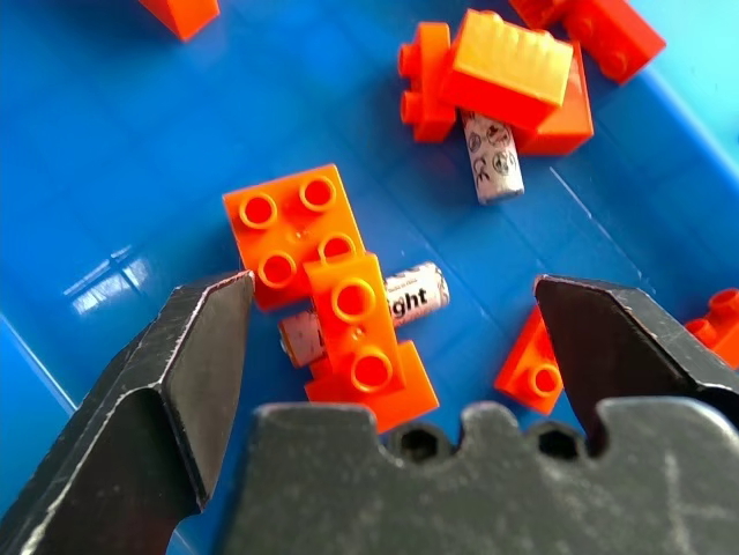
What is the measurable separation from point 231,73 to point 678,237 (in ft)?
0.54

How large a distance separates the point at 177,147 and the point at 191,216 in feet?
0.07

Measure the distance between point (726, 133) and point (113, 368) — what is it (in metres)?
0.20

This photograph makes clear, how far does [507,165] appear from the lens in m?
0.14

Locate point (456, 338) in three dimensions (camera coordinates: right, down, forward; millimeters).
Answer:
(30, 19, 144)

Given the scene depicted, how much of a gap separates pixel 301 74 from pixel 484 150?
0.216ft

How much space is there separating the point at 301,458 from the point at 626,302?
0.196 ft

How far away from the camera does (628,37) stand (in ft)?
0.49

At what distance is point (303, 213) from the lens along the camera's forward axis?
0.12 meters

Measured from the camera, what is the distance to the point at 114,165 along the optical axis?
13.7cm

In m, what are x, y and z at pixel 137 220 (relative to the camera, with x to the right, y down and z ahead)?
(-0.067, -0.017, 0.135)

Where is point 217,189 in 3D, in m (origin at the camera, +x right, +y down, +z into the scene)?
(-0.045, -0.027, 0.140)

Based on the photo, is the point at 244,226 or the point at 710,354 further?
the point at 244,226

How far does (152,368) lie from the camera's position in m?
0.06

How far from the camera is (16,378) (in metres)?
0.12

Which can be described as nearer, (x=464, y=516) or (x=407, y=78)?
(x=464, y=516)

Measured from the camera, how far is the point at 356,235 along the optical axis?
12.0 cm

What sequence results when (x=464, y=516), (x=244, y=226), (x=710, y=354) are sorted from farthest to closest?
1. (x=244, y=226)
2. (x=710, y=354)
3. (x=464, y=516)

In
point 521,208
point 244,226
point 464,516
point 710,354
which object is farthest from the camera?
point 521,208

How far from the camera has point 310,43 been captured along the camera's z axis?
0.508 ft

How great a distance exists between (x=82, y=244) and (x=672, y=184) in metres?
0.20

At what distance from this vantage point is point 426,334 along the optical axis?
143 mm
